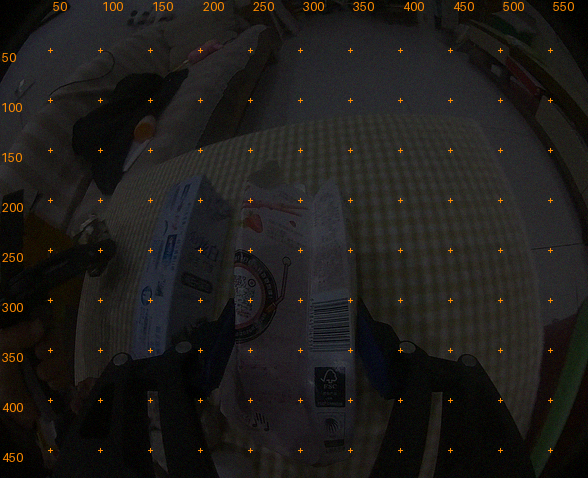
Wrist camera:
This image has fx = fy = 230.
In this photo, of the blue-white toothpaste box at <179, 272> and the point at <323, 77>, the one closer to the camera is the blue-white toothpaste box at <179, 272>.
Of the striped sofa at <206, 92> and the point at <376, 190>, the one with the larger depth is the striped sofa at <206, 92>.
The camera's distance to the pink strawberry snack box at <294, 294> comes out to 0.11 m.
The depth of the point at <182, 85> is 0.63 m.
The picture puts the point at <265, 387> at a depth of 0.09 m.
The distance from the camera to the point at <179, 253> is 0.13 m.
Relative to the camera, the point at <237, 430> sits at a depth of 0.12 m.
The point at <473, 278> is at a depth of 0.11 m.
